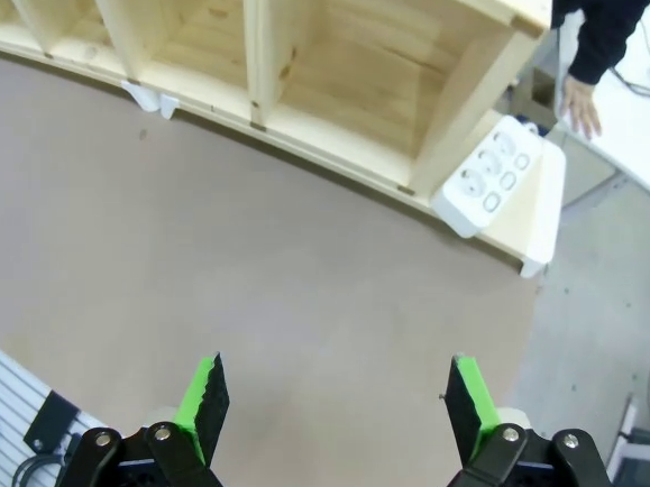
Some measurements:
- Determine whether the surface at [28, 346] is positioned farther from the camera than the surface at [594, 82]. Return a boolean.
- False
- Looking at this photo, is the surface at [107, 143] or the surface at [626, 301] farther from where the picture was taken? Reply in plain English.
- That would be the surface at [626, 301].
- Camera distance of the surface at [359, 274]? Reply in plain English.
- 19.5 inches from the camera.
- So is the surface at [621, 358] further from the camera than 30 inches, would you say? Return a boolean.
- True
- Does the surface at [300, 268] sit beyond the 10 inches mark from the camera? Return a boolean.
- True
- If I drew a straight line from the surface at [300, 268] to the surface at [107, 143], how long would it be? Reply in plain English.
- They're about 12.9 inches apart.
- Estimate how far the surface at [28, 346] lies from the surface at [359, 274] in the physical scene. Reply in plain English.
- Around 17.3 inches.
